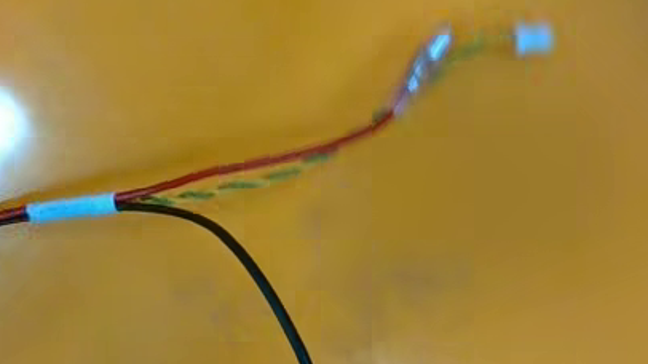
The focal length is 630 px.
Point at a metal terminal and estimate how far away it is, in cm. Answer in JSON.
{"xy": [433, 58], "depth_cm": 15.3}
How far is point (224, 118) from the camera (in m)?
0.153
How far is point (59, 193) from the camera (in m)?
0.154
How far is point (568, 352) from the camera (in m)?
0.175
